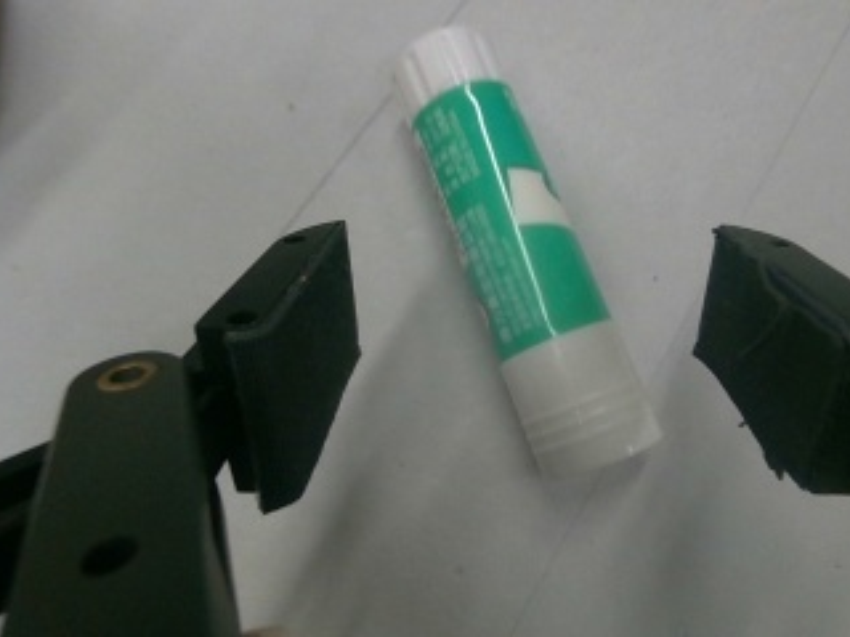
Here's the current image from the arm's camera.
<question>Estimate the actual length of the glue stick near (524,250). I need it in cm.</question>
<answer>9.5 cm</answer>
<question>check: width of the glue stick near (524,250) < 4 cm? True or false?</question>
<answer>true</answer>
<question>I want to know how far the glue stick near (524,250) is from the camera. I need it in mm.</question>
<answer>111 mm</answer>
